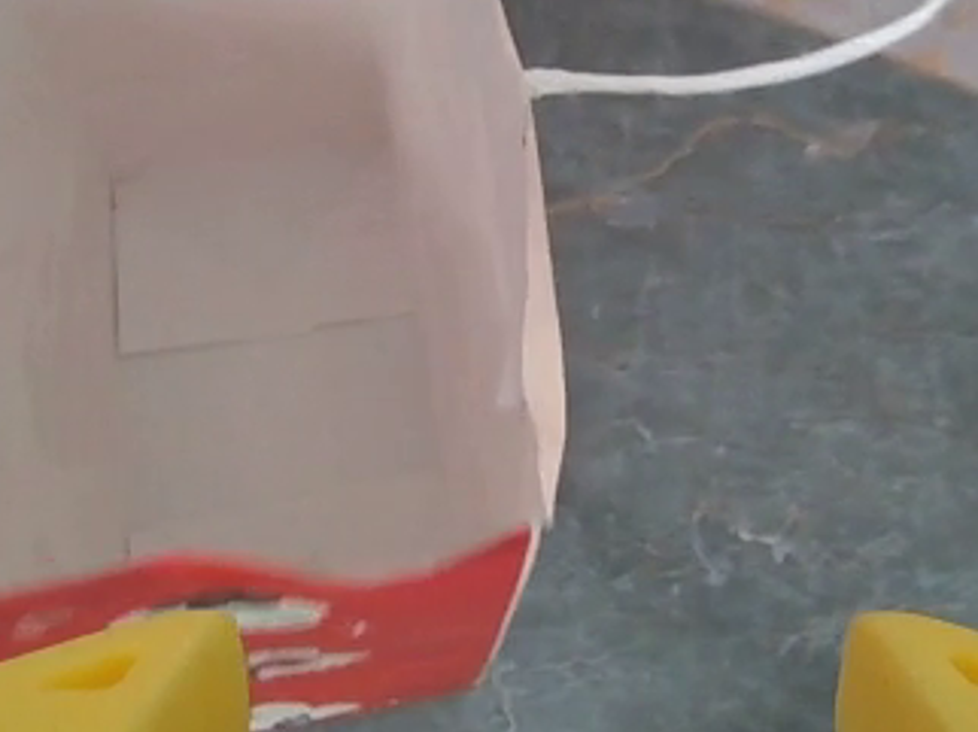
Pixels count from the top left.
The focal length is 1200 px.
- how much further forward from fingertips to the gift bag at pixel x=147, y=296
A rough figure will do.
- That'd be 32 centimeters.
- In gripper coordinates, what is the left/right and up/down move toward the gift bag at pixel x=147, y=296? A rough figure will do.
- It's 15 centimeters to the left and 14 centimeters down in the gripper's frame.
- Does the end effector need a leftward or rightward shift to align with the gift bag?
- Left, I think.
